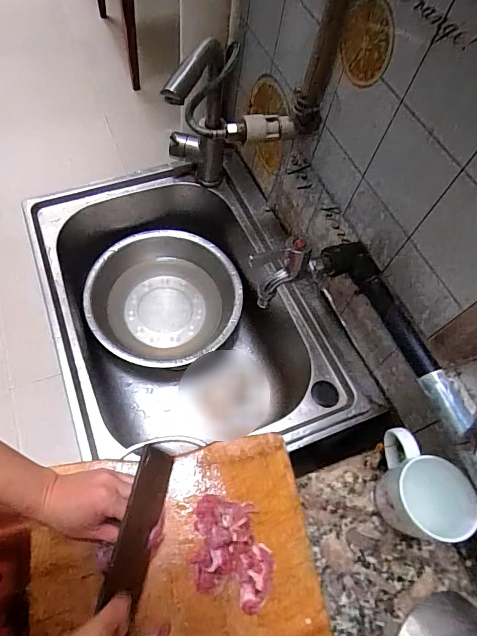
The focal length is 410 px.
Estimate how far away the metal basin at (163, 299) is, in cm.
77.5
